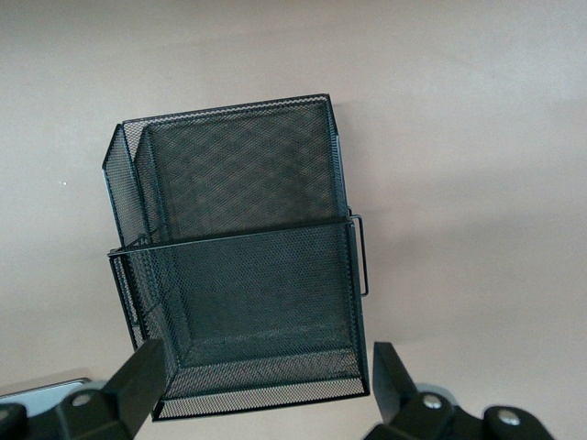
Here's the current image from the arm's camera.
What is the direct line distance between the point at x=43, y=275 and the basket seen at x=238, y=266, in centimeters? Just about 28.8 centimeters.
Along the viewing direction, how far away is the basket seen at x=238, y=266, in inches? I'd estimate 20.2 inches.
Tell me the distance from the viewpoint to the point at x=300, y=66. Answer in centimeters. Close to 46.3 centimeters.
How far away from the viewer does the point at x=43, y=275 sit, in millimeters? Depth: 518 millimeters.
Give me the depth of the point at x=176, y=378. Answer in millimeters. Roughly 453 millimeters from the viewpoint.
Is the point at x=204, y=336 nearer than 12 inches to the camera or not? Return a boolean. False
